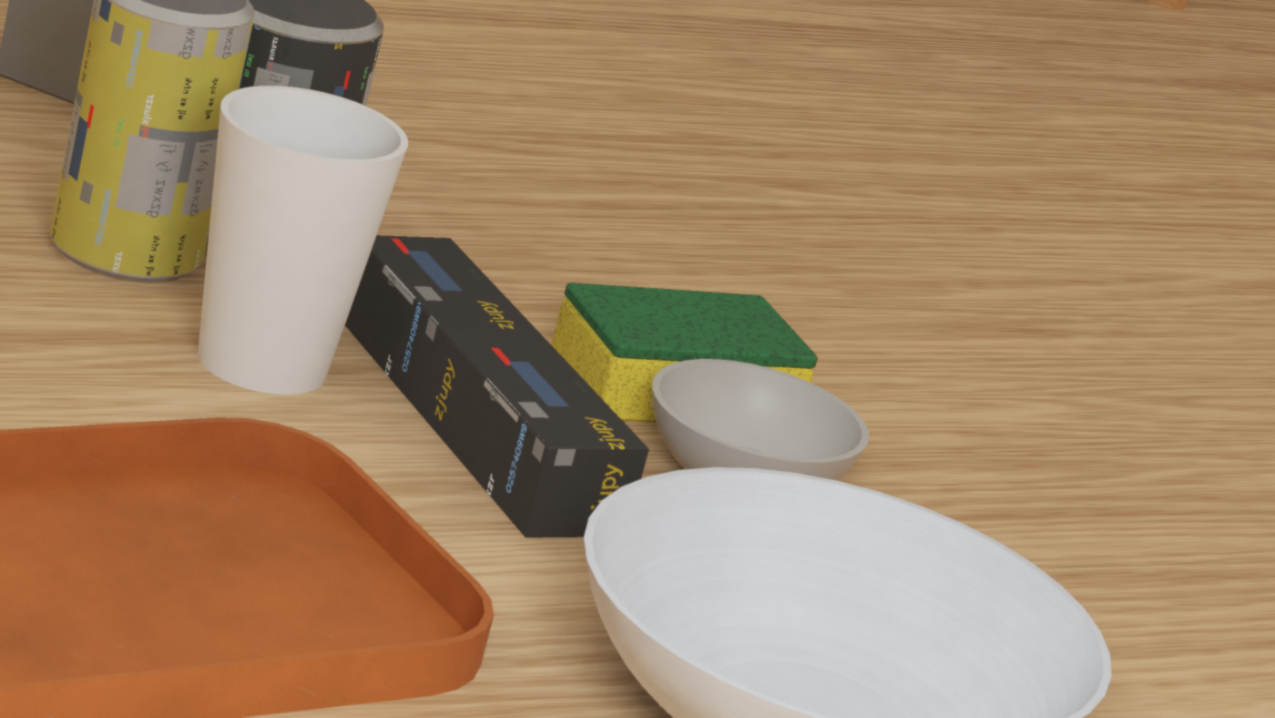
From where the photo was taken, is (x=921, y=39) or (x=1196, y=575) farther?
(x=921, y=39)

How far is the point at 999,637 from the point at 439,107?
0.57 meters

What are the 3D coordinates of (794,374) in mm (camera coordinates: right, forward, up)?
(67, 1509, -6)

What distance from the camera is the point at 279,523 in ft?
4.34

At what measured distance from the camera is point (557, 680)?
1270 mm

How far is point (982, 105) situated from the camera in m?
2.01

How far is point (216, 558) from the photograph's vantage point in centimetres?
128.5

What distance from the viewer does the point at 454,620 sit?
128.6 cm

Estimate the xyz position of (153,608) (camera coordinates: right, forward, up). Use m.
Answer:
(-0.169, 1.240, -0.087)

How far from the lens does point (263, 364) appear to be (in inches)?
56.04

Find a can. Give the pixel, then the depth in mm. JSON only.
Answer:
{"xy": [147, 135], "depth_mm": 1467}

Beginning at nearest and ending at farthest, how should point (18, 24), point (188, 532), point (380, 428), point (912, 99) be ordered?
point (188, 532) < point (380, 428) < point (18, 24) < point (912, 99)

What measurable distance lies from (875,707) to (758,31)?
796mm

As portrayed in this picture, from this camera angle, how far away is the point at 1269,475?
1608mm

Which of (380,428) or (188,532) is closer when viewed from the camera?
(188,532)

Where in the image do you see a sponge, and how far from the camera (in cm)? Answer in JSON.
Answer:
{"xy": [666, 334], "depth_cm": 149.2}

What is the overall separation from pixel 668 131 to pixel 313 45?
362 millimetres

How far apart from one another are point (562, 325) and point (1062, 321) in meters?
0.31

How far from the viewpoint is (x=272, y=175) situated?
1384mm
